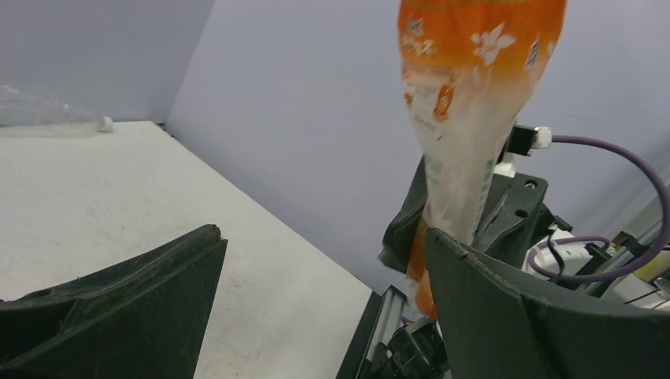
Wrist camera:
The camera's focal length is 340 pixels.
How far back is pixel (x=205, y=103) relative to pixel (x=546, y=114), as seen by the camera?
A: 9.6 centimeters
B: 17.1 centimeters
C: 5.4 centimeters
B
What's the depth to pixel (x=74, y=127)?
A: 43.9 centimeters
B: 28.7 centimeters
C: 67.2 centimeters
C
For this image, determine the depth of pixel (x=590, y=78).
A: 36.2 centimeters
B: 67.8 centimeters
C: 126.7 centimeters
B
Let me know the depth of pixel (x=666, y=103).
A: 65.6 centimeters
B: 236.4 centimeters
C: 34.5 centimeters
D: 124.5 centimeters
A
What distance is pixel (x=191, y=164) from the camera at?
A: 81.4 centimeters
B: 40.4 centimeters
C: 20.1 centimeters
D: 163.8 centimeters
A
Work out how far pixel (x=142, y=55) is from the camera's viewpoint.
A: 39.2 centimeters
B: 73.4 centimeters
B
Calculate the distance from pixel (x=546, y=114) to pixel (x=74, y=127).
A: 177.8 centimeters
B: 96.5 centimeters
B
